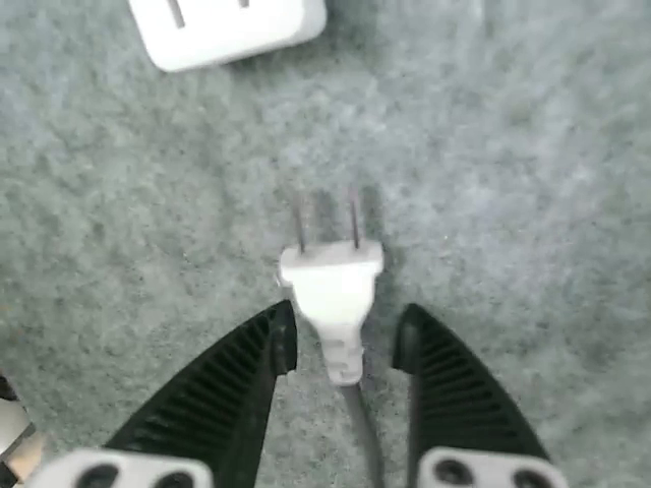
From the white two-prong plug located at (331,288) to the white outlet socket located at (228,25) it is 5.9 centimetres.
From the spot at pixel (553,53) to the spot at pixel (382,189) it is 4.4 centimetres.
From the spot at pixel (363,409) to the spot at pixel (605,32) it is 11.4 centimetres.
